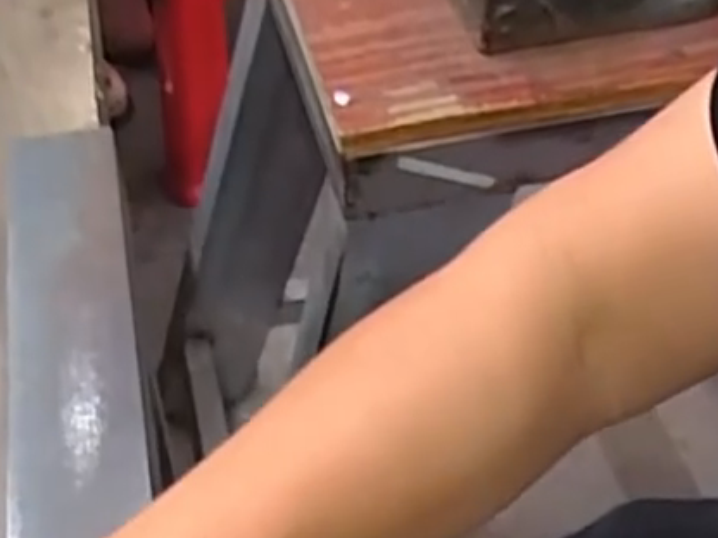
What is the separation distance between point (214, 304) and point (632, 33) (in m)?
0.58

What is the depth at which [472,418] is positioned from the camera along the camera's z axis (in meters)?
0.34

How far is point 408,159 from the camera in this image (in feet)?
1.92

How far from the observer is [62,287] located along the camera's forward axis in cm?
43.7

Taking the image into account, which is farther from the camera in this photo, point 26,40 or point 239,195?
point 239,195

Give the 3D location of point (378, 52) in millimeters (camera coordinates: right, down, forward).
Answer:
(11, -123, 608)

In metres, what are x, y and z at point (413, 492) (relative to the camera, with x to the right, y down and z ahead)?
(0.016, 0.065, 0.325)

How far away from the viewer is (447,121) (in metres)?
0.58

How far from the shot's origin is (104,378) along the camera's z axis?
408 millimetres

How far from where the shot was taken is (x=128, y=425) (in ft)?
1.30

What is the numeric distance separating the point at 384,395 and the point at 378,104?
290 millimetres

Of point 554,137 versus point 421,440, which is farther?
point 554,137

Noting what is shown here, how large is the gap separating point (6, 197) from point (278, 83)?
41.9cm

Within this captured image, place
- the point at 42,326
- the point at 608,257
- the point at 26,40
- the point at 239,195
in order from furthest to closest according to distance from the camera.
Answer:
1. the point at 239,195
2. the point at 26,40
3. the point at 42,326
4. the point at 608,257

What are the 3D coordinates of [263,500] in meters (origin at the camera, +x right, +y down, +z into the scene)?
(-0.026, 0.063, 0.300)

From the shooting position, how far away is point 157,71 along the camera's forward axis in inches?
58.58

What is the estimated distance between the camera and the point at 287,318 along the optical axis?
1.16 metres

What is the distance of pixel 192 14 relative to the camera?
1.40 m

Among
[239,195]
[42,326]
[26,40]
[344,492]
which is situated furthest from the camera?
[239,195]

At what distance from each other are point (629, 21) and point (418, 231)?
169mm

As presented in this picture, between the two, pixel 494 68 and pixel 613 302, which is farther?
pixel 494 68

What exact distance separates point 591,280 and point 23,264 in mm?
235
